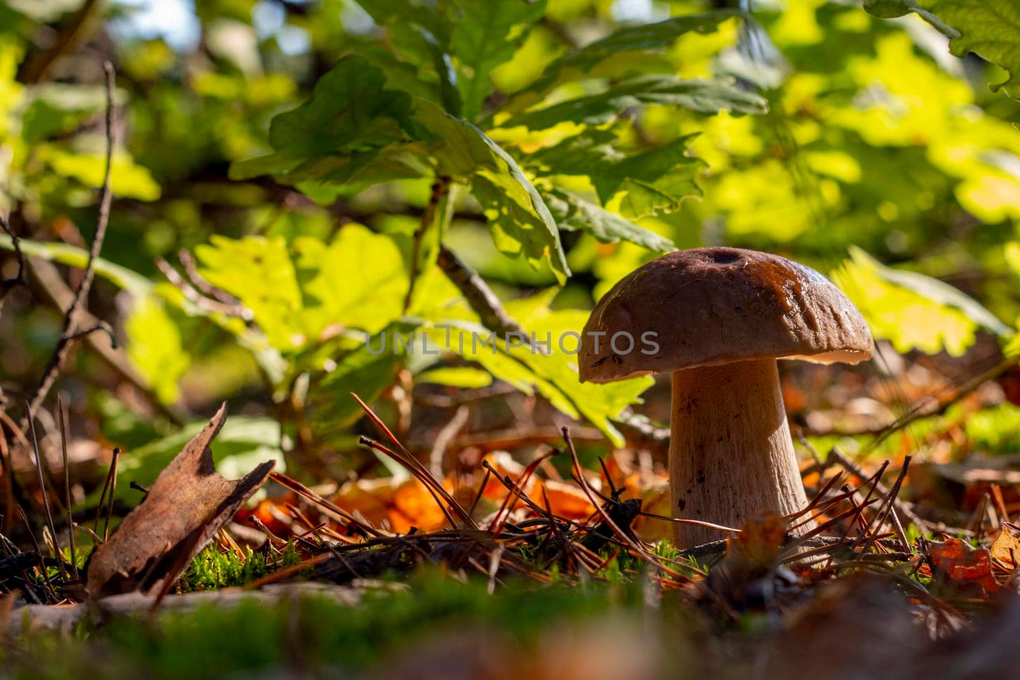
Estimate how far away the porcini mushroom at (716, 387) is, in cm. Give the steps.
Opposite edges: (577, 353), (873, 353)
True span ≈ 9.5 cm
Apparent span = 873 − 577 = 296 px
Focal length ≈ 1990 px
Depth = focal length × true span / apparent span = 1990 × 9.5 / 296 = 63.9 cm
